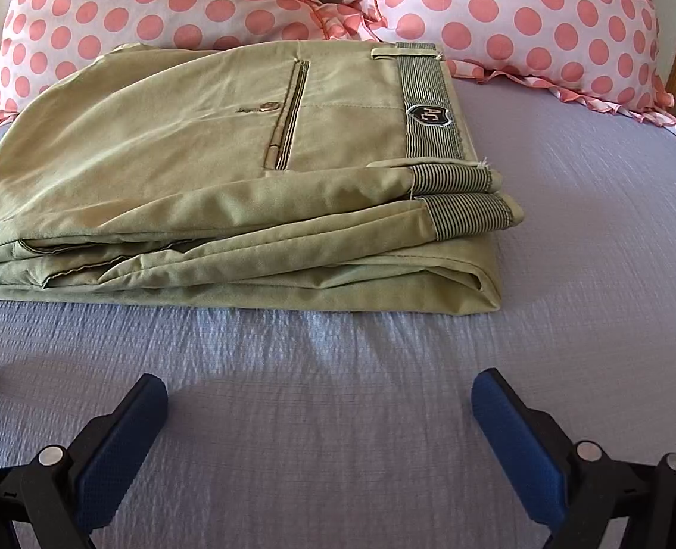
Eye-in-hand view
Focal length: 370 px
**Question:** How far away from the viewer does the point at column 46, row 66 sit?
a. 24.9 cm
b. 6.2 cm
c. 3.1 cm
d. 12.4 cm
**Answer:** a.

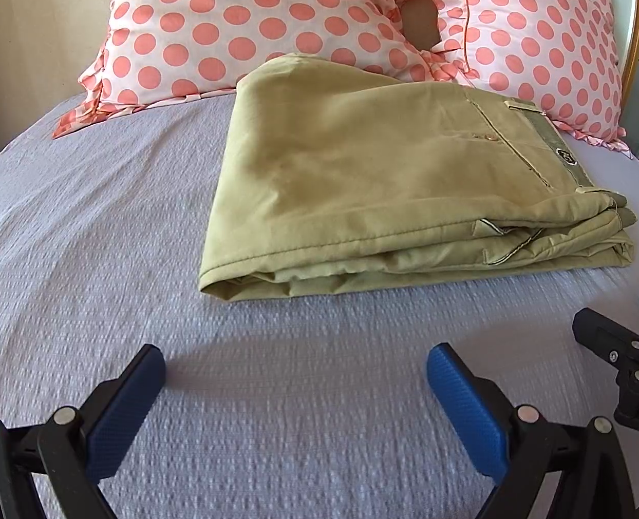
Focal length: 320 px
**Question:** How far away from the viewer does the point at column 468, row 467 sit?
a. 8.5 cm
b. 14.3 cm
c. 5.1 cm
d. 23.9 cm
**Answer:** a.

